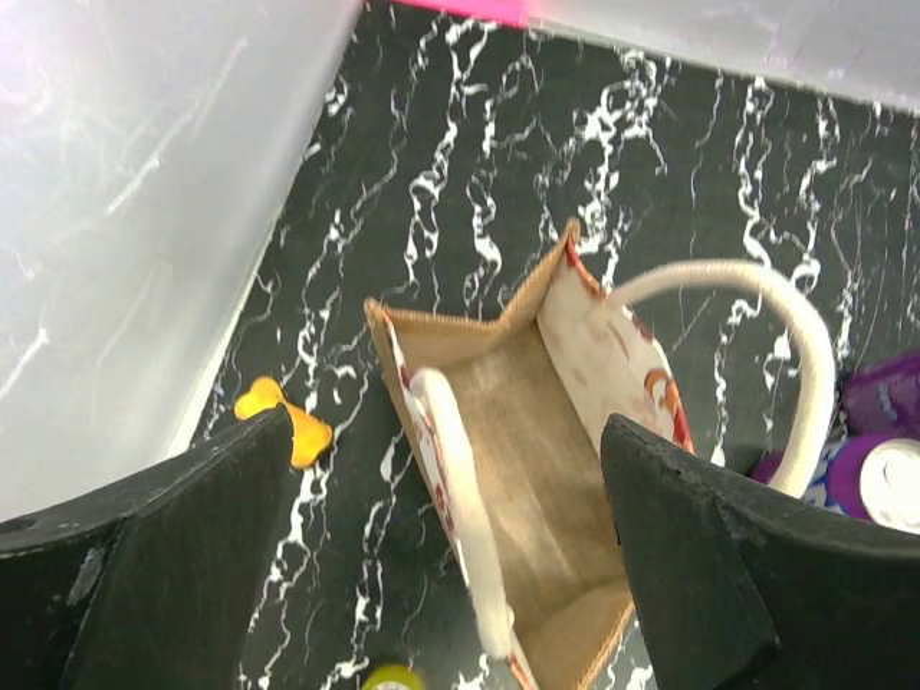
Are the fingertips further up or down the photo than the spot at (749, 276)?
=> down
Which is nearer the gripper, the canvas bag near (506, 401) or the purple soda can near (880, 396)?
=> the canvas bag
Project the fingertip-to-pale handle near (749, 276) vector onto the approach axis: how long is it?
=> 6.8 cm
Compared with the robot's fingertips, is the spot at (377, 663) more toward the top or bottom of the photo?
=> bottom
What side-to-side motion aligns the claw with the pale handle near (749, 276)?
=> 10.9 cm right
